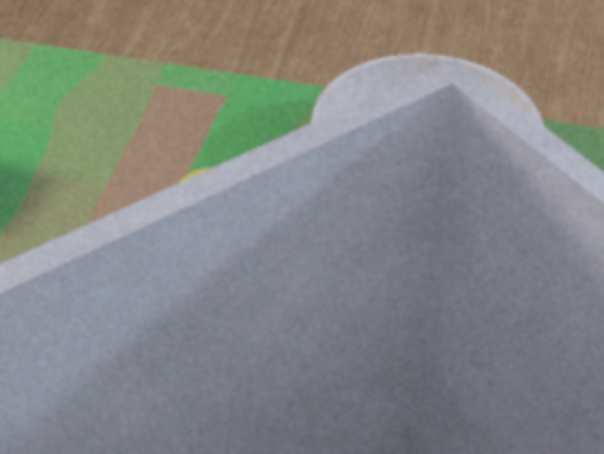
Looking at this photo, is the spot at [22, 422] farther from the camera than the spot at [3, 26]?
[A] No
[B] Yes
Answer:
A
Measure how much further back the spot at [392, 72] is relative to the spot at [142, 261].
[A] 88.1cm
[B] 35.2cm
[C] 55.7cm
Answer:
B
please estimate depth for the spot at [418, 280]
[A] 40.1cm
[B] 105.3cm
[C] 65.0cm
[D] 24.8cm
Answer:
A
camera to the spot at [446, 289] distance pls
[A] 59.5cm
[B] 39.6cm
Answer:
B
